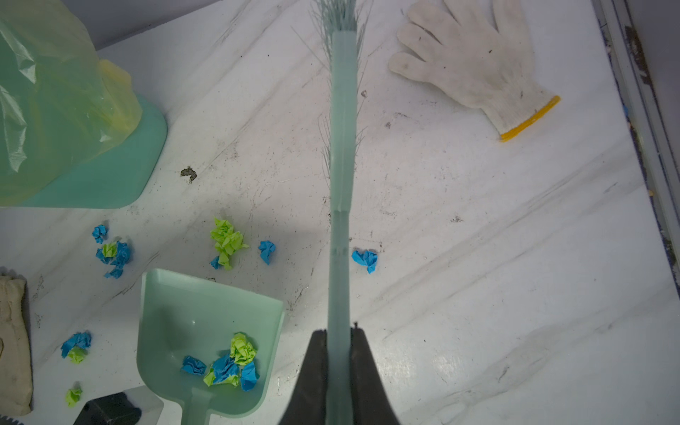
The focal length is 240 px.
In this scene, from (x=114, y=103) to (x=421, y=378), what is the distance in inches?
19.73

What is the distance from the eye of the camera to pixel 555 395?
0.26 metres

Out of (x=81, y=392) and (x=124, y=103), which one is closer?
(x=124, y=103)

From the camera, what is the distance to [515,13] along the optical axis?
297 millimetres

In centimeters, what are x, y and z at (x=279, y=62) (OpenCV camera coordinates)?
(-8.7, -20.8, 37.3)

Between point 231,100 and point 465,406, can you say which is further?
point 231,100

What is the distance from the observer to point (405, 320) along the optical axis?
29.8 centimetres

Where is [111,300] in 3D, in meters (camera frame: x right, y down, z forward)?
(-0.381, 0.150, 0.404)

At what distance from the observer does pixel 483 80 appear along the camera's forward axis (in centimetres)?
29.5

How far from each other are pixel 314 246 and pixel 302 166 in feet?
0.36

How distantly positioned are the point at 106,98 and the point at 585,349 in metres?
0.61

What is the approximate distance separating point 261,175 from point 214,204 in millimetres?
89

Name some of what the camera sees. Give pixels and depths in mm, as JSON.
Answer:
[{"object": "brush", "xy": [342, 147], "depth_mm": 92}]

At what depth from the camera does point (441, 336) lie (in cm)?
28.8

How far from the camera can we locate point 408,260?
304mm

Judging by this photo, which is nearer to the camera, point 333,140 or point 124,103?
point 333,140

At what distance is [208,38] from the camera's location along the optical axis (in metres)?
0.41

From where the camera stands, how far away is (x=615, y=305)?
25.4 cm
